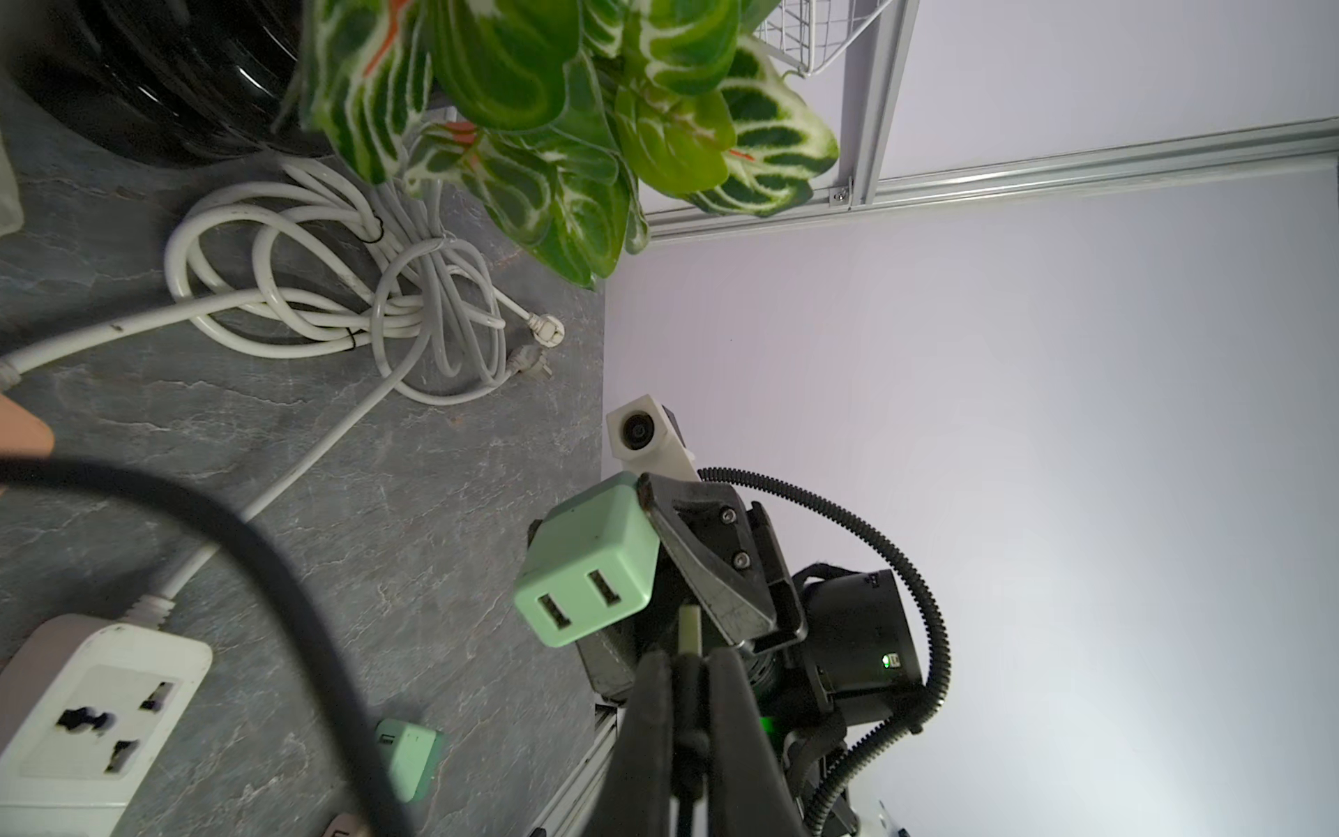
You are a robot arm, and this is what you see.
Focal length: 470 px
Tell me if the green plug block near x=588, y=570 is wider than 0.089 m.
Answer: no
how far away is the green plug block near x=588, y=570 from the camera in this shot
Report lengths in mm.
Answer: Roughly 131 mm.
